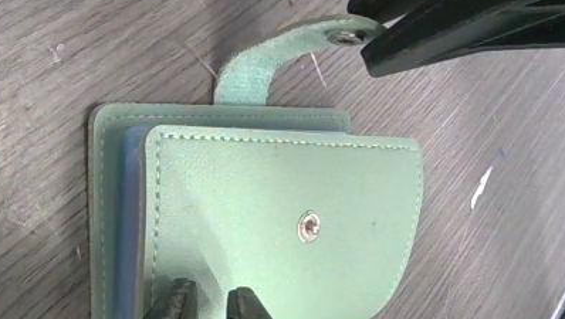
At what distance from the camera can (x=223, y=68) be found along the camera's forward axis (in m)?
0.18

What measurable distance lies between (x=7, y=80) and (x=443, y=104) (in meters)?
0.20

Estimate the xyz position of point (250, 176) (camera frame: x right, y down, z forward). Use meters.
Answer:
(-0.008, 0.004, 0.156)

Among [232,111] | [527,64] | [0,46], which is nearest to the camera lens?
[0,46]

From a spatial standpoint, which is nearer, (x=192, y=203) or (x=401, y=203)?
(x=192, y=203)

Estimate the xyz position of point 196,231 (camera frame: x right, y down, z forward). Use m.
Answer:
(-0.021, 0.017, 0.146)

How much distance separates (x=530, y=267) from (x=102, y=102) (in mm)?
325

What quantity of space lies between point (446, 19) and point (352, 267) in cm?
8.1

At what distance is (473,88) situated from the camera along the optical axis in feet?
1.00

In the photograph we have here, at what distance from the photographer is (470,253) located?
324 mm

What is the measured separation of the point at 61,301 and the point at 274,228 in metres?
0.06

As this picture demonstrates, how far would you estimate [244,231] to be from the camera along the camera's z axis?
0.513 ft

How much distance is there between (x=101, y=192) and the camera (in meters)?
0.15

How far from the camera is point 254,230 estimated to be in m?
0.16

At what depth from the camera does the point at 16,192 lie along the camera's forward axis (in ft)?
0.44

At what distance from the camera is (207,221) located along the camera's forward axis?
0.15m

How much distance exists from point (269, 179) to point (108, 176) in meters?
0.04

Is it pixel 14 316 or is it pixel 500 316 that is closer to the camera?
pixel 14 316

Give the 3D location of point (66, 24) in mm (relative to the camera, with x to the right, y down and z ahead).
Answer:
(-50, -31, 141)

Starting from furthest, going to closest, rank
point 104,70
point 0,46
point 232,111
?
point 232,111 > point 104,70 > point 0,46

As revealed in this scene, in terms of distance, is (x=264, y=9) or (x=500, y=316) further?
(x=500, y=316)

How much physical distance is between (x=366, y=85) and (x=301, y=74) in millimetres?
39

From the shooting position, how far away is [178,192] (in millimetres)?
141
